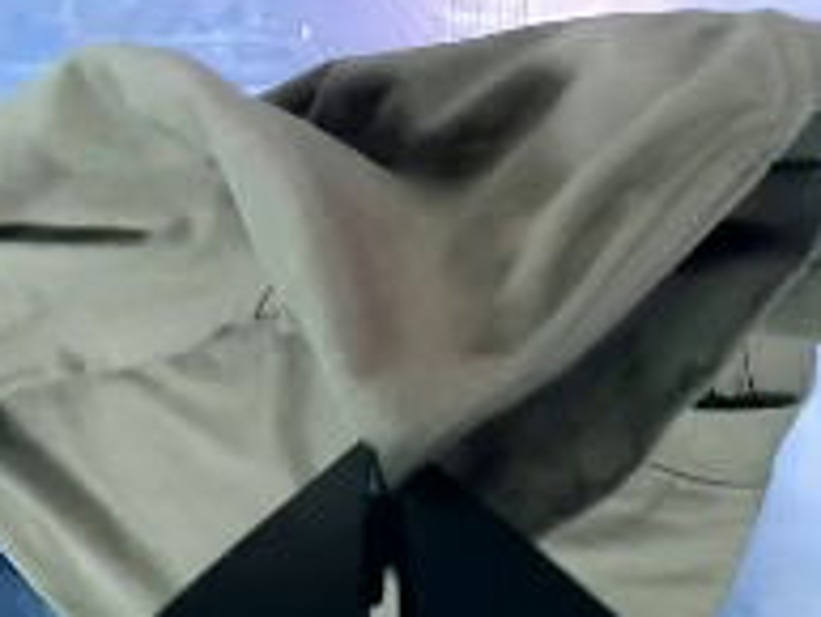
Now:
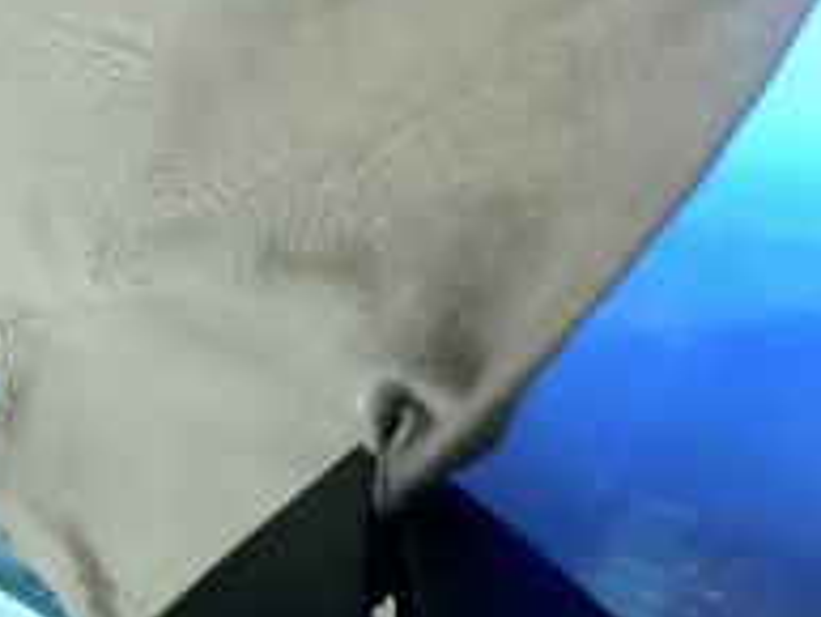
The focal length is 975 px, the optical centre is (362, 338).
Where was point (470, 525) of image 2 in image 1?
on the gripper
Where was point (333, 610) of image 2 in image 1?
on the gripper
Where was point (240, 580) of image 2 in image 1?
on the gripper
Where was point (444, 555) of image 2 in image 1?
on the gripper
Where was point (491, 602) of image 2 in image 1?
on the gripper
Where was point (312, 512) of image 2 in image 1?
on the gripper
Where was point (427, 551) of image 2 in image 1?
on the gripper
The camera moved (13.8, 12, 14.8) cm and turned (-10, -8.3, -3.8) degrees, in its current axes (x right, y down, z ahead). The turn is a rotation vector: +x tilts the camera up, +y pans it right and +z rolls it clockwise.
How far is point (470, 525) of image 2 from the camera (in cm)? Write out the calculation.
Match in image 1: it moves with the camera, so can't triangulate
Estimated depth ≈ 12.9 cm
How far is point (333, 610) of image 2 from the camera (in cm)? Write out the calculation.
Match in image 1: it moves with the camera, so can't triangulate
Estimated depth ≈ 10.9 cm
